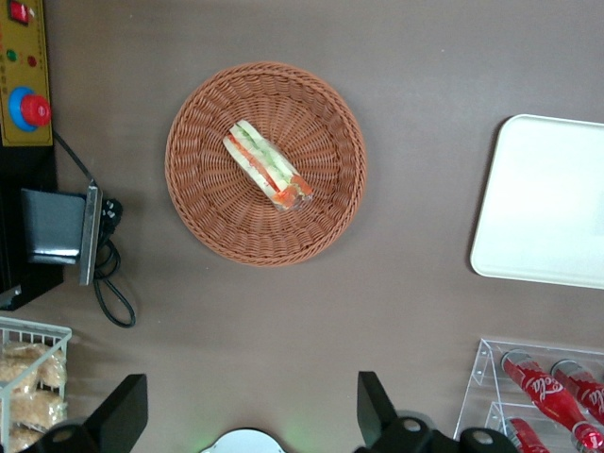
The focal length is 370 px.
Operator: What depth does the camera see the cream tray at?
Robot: about 23.5 in
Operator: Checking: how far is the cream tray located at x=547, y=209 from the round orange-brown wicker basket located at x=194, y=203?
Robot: about 22.4 in
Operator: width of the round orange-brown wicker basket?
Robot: about 11.5 in
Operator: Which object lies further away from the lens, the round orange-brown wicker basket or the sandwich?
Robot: the round orange-brown wicker basket
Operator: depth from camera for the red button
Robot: about 19.6 in
